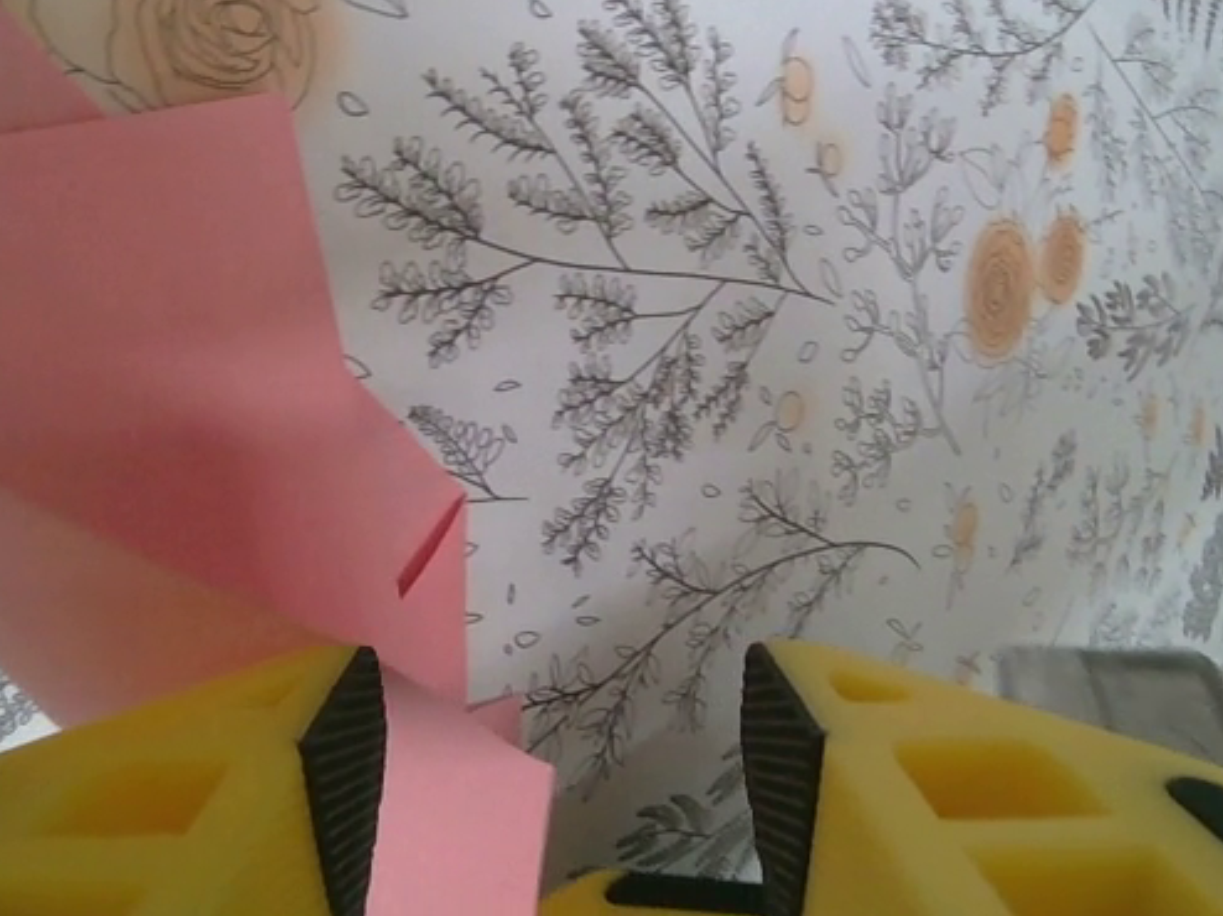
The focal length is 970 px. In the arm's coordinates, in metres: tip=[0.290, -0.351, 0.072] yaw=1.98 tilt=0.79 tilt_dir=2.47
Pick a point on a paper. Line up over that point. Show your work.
Paper: pixel (120, 380)
Going straight down, the gripper lands at: (300, 548)
Offset right in the picture ≈ -0.023 m
Offset up in the picture ≈ 0.027 m
Picture right, in the arm's axes = (cos(yaw), sin(yaw)) = (cos(1.98), sin(1.98)) = (-0.398, 0.917)
Picture up, in the arm's axes = (-sin(yaw), cos(yaw)) = (-0.917, -0.398)
Move = offset right × picture right + offset up × picture up = -0.023 × (-0.398, 0.917) + 0.027 × (-0.917, -0.398) = (-0.016, -0.032) m
Goal = tip + move = (0.290, -0.351) + (-0.016, -0.032) = (0.274, -0.383) m
Distance to move = √((-0.016)² + (-0.032)²) = 0.036 m
Lined up before moving (within 0.02 m)? 0.036 ≥ 0.02, so no
